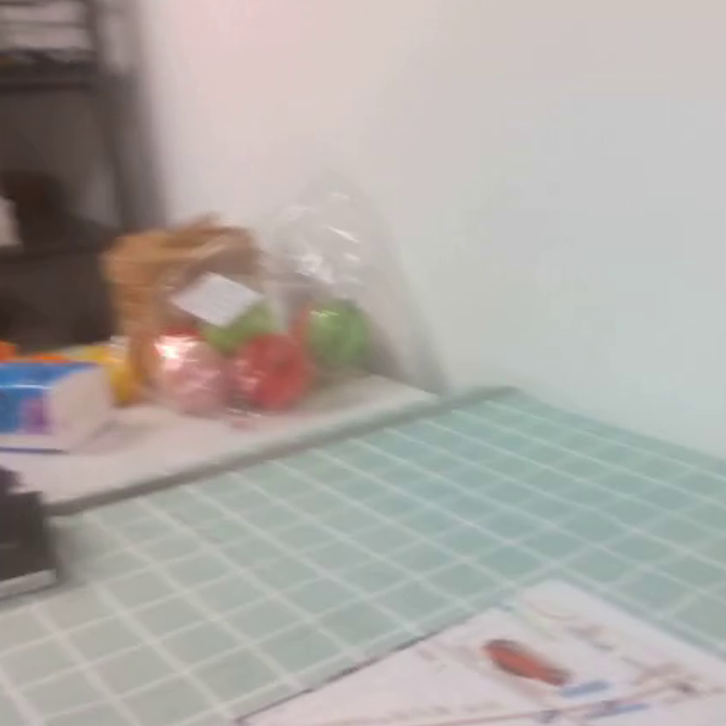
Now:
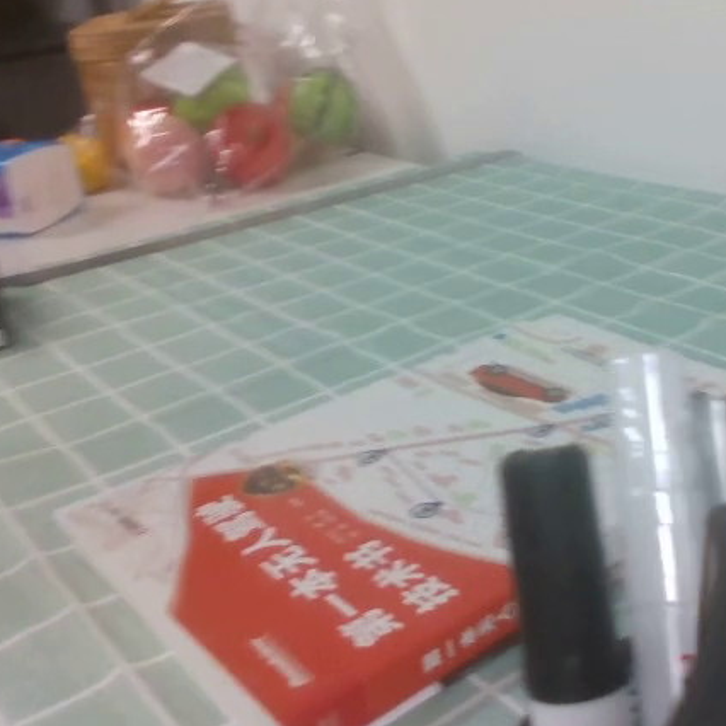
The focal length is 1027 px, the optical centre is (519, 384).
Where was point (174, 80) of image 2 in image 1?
[203, 311]
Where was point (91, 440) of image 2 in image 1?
[140, 697]
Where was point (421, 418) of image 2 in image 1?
[440, 693]
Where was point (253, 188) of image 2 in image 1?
[274, 411]
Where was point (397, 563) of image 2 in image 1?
out of view
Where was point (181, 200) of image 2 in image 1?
[206, 419]
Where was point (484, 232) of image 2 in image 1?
[488, 479]
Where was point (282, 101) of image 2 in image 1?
[302, 333]
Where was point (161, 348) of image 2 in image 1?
[197, 595]
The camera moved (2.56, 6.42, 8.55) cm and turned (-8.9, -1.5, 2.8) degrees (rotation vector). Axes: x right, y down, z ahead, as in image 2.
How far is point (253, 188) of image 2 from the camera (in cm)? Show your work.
Same point in image 1: (274, 411)
Lens distortion: small
With the camera's turn undone = (274, 411) rotated by (8.9, 1.5, -2.8) degrees = (298, 262)
Parallax in y = 262 - 188 = 74 px
Pixels from centre = 262 - 384 = -122 px
Depth = (focal length × move down - pixels from centre × move ahead) / parallax = (1027 × 6.42 - (-122) × 8.55) / 74 = (6593.34 - (-1043.1)) / 74 = 7636.44 / 74 = 103.2 cm
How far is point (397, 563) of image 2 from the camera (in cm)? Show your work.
Same point in image 1: out of view, so can't triangulate
Depth by eye ≈ 37.5 cm
